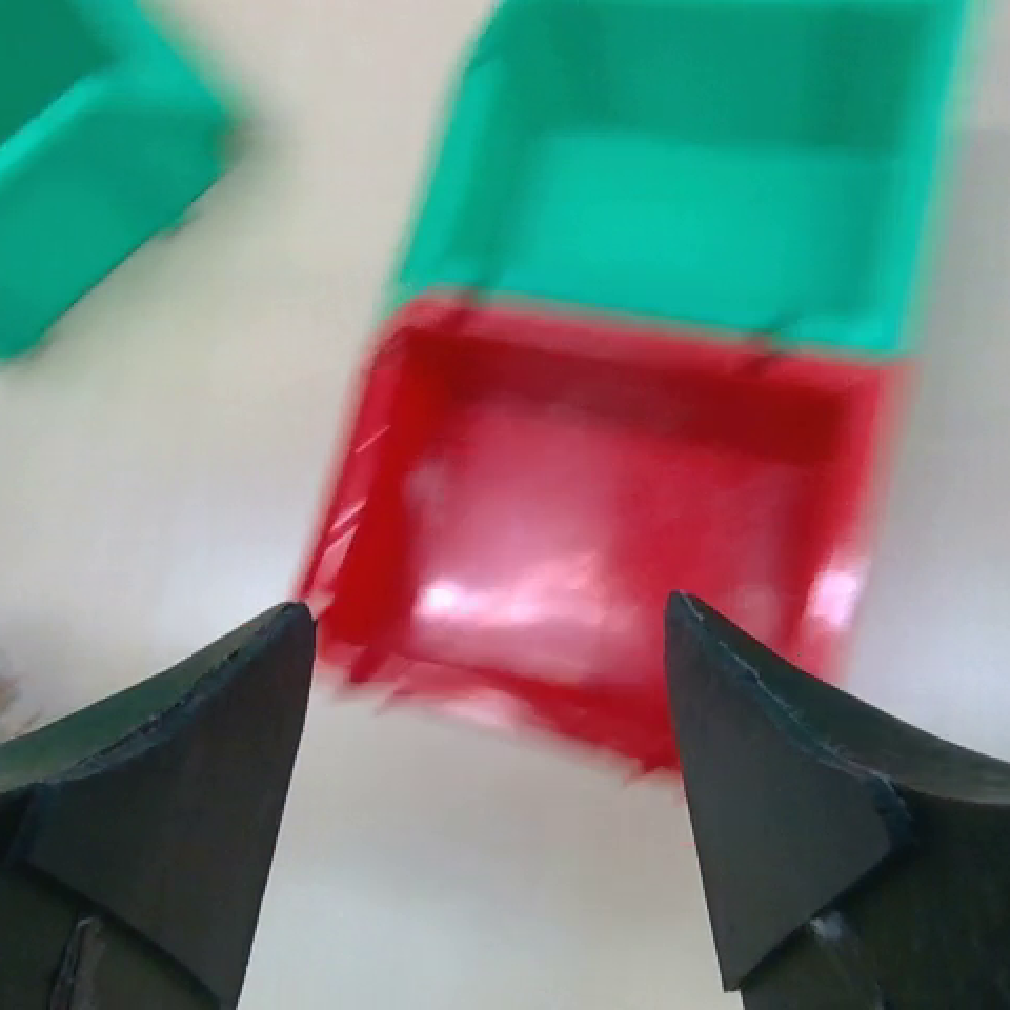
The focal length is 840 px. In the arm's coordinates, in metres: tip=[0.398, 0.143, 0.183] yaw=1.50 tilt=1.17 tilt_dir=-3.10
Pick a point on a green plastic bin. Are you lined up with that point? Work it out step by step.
Green plastic bin: pixel (22, 137)
Where the gripper would land, going straight down: (617, 682)
Offset right in the image ≈ -0.202 m
Offset up in the image ≈ 0.201 m
Image right, in the arm's axes = (cos(yaw), sin(yaw)) = (cos(1.50), sin(1.50)) = (0.071, 0.997)
Image up, in the arm's axes = (-sin(yaw), cos(yaw)) = (-0.997, 0.071)
Move = offset right · image right + offset up · image up = -0.202 · (0.071, 0.997) + 0.201 · (-0.997, 0.071) = (-0.215, -0.187) m
Goal = tip + move = (0.398, 0.143) + (-0.215, -0.187) = (0.183, -0.044) m
Distance to move = √((-0.215)² + (-0.187)²) = 0.285 m
Lined up (within 0.02 m)? 0.285 ≥ 0.02, so no
